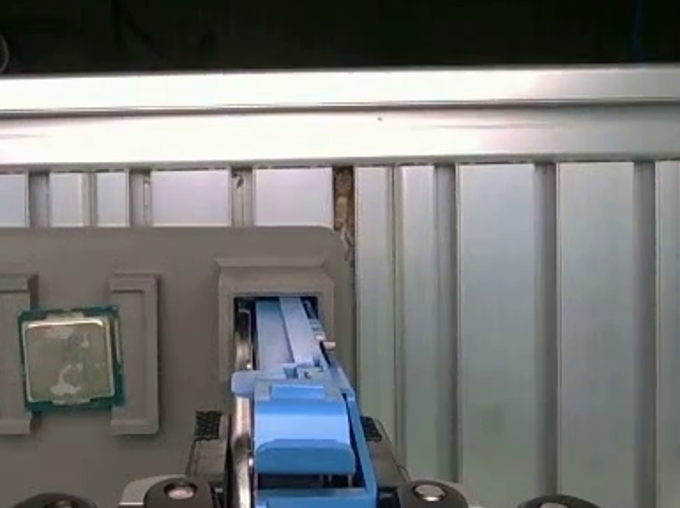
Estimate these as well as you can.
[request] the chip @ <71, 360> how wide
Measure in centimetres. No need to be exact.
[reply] 4 cm
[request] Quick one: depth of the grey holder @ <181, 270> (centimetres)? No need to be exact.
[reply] 27 cm
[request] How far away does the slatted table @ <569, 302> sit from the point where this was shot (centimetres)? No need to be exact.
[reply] 28 cm
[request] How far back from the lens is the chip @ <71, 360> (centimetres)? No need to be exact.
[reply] 26 cm
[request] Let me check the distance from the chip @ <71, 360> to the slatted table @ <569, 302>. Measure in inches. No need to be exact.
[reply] 8 in
